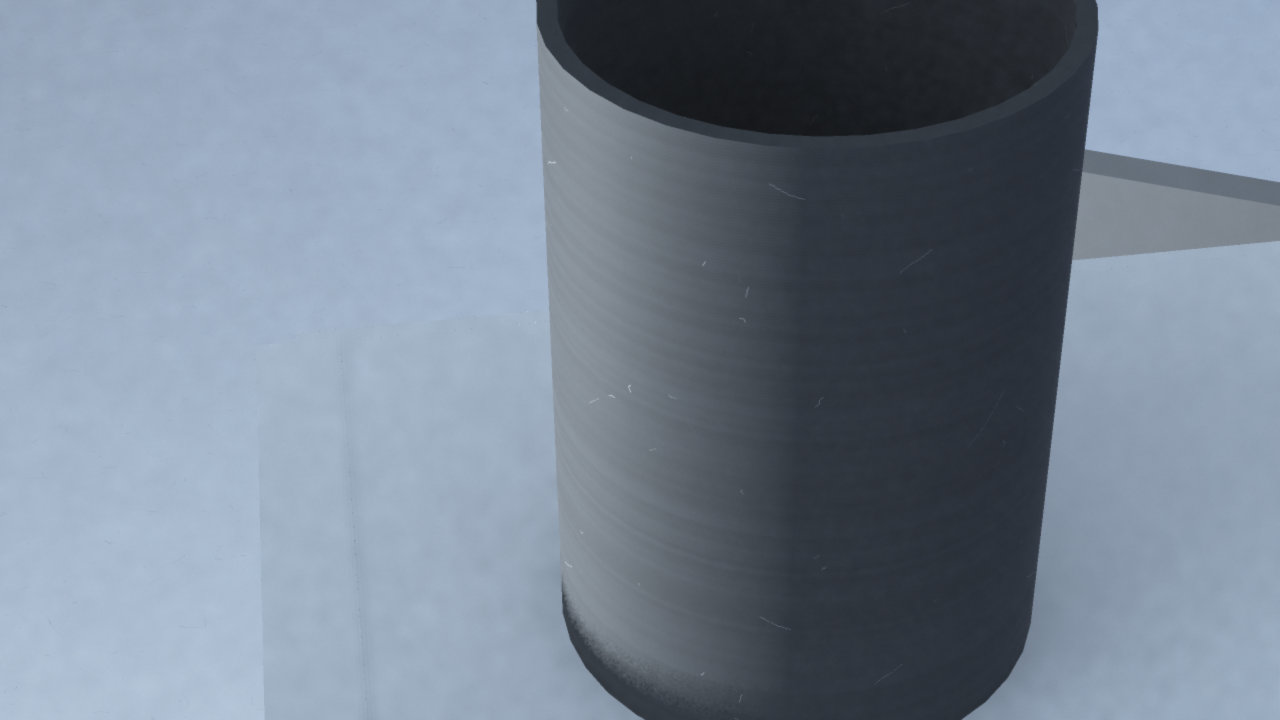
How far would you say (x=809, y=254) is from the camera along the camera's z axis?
0.317m

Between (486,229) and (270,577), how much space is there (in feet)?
7.407

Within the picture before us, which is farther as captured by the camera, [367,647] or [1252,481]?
[1252,481]

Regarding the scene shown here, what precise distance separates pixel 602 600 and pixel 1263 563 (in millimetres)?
119

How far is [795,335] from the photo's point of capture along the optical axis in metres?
0.325

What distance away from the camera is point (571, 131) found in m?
0.329

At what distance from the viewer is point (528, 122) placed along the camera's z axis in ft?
9.328

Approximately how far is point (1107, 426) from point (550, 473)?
0.340 ft

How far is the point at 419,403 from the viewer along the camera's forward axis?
1.475ft

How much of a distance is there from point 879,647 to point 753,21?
10.2 centimetres

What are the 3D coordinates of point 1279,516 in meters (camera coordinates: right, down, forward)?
(0.113, 0.028, 0.420)

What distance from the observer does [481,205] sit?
8.849ft

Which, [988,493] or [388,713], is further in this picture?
[388,713]

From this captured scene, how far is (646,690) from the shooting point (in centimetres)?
37.7

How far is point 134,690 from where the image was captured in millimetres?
2076

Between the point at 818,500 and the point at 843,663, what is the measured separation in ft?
0.108

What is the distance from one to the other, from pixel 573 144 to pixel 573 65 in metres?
0.011

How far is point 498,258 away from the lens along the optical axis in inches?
102.77

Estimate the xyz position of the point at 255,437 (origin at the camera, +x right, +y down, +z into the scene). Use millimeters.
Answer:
(-382, 77, 2361)

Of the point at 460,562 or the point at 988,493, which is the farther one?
the point at 460,562

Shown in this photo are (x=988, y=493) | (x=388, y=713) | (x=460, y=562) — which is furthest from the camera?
(x=460, y=562)

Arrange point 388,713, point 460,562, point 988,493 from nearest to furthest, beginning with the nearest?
1. point 988,493
2. point 388,713
3. point 460,562

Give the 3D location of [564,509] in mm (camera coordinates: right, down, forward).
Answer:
(-12, 24, 380)
